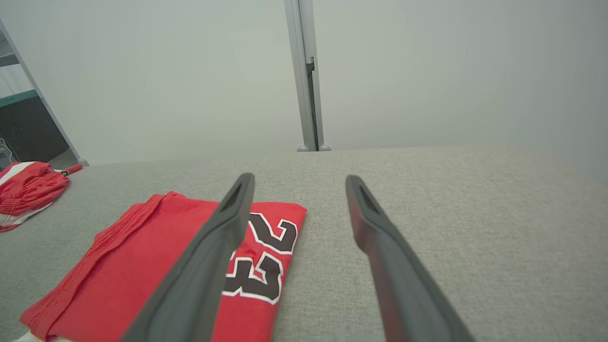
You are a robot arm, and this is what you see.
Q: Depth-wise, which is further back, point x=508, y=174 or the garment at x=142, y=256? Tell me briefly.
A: My answer is point x=508, y=174.
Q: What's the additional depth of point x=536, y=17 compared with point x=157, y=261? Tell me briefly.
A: Roughly 26.5 centimeters.
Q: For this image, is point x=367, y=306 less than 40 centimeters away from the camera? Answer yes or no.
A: yes
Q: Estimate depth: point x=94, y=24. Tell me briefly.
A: Looks like 65.2 centimeters.
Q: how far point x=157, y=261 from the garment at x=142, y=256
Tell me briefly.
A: Somewhere around 2.1 centimeters.
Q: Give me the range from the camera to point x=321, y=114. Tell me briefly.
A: Approximately 68.6 centimeters.
